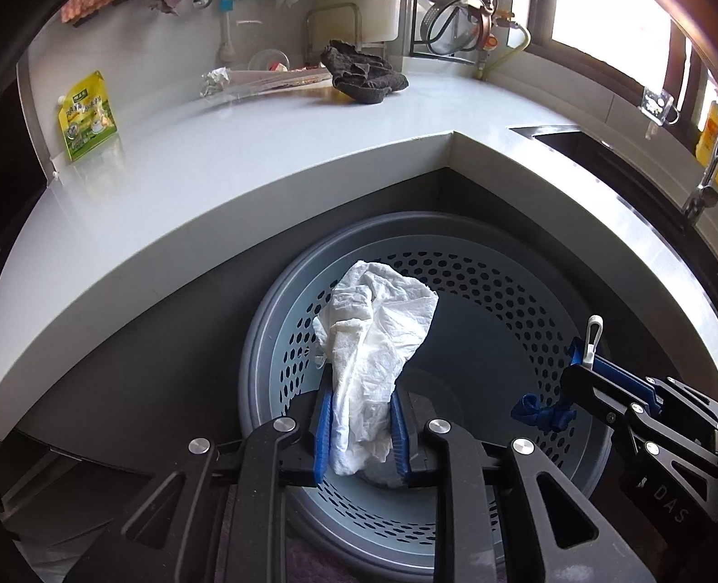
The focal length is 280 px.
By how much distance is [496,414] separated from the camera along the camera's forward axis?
0.904ft

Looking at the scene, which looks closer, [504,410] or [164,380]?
[164,380]

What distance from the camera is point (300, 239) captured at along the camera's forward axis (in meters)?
0.190

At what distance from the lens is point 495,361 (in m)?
0.281

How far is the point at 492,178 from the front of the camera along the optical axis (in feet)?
0.653

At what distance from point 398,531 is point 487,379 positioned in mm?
212

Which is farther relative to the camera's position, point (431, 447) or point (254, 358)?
point (254, 358)

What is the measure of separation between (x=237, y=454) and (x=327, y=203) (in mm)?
150

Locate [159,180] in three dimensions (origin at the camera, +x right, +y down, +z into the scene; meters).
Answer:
(-0.141, -0.080, 0.149)

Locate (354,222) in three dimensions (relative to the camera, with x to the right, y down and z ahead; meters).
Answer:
(-0.003, -0.054, 0.214)

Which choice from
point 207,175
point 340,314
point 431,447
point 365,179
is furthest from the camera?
point 365,179

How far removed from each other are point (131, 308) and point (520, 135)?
0.361 m

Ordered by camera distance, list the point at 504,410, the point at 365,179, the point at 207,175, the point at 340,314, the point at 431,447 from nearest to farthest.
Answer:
the point at 431,447, the point at 340,314, the point at 207,175, the point at 365,179, the point at 504,410

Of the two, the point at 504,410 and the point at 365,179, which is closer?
the point at 365,179

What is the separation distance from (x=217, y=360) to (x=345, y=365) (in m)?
0.145

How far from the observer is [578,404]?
3.85 inches

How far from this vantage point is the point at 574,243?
0.163 metres

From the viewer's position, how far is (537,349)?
22.7 cm

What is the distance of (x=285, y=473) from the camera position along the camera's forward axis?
2.45 inches

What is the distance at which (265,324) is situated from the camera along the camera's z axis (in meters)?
0.161

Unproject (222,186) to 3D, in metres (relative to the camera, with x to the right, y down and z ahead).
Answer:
(-0.076, -0.060, 0.135)

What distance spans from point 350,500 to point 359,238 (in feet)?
0.673

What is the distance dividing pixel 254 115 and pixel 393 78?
157 millimetres
